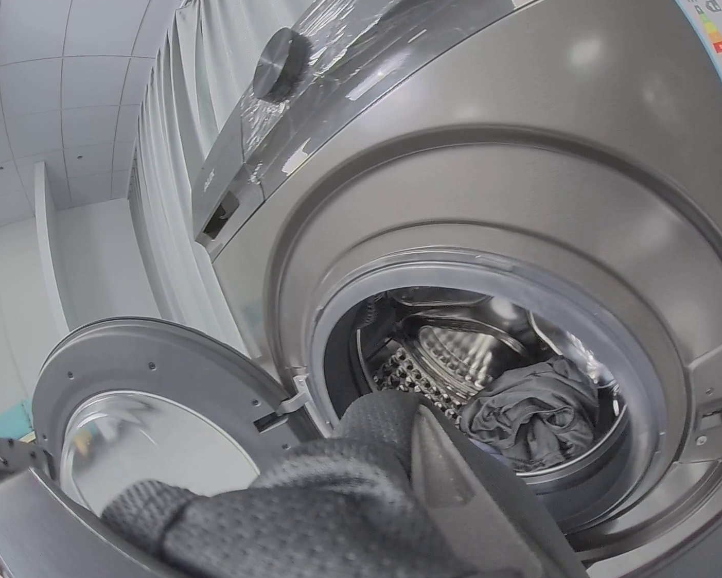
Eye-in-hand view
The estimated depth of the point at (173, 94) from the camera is 126 centimetres.
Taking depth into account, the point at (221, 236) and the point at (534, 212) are 35 centimetres apart.
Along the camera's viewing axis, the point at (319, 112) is 17 centimetres out.
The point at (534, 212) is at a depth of 12 centimetres.
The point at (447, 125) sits 12 centimetres from the camera.
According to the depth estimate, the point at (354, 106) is 15 centimetres from the camera.
